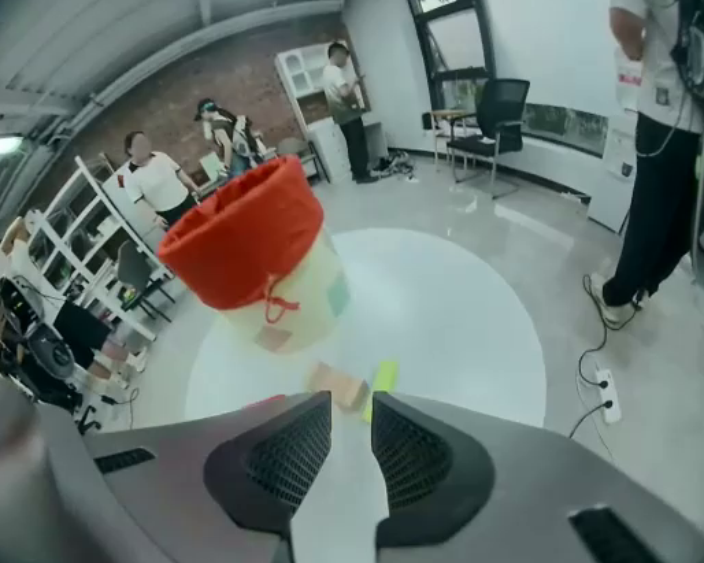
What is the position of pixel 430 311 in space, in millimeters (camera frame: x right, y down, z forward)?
(97, 37, 243)

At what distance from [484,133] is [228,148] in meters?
2.300

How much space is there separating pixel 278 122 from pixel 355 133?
1.280m

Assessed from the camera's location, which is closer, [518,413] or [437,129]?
[518,413]

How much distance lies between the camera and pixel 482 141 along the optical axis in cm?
134.0

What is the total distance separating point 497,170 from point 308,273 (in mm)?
2487

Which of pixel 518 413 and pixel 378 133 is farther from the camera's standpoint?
pixel 378 133

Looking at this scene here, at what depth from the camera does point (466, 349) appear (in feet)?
0.656

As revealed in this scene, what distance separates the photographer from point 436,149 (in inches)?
75.31

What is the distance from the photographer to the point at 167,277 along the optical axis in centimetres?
220.0

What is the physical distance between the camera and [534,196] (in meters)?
1.364

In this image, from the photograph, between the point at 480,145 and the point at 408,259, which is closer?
the point at 408,259

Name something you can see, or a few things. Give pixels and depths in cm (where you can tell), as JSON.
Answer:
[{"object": "yellow-green block", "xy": [384, 377]}, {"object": "container", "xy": [249, 254], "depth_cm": 15.5}, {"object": "tan block", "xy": [338, 385]}]

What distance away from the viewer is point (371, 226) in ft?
5.284

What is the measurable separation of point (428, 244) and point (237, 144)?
2127 mm

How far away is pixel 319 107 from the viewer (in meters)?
2.473

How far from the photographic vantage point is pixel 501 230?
1.206 meters

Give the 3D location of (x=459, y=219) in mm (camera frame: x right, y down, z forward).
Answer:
(785, -456, 1391)
